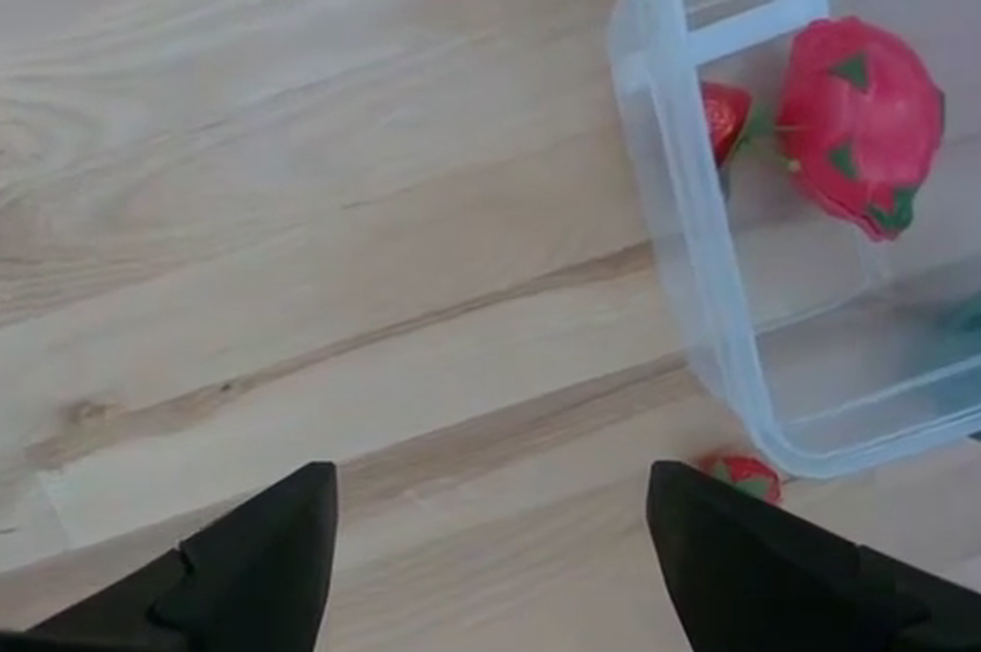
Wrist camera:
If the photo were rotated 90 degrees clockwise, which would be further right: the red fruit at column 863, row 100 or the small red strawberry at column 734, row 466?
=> The red fruit.
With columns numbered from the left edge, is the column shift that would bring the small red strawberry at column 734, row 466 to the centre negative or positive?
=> Negative.
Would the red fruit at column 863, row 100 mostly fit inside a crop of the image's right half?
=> Yes.
